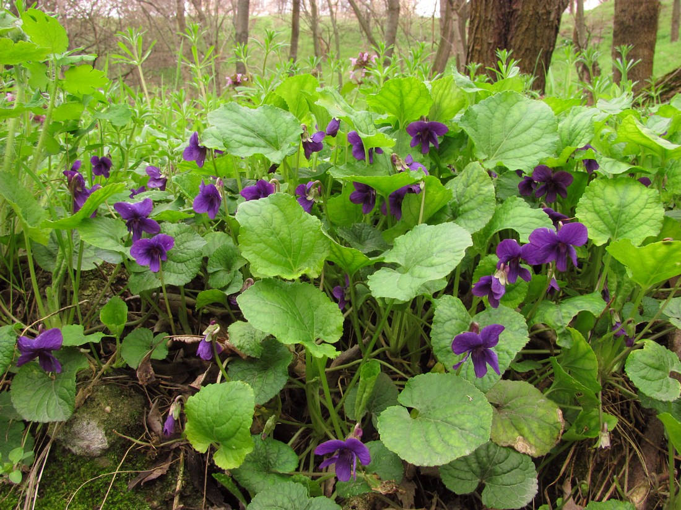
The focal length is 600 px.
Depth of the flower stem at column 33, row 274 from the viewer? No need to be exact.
12 inches
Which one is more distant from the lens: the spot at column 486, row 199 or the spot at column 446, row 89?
The spot at column 446, row 89
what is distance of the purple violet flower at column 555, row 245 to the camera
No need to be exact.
11 inches
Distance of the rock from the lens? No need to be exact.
11 inches
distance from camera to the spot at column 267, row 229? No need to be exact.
10 inches
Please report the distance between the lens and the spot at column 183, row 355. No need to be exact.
13 inches
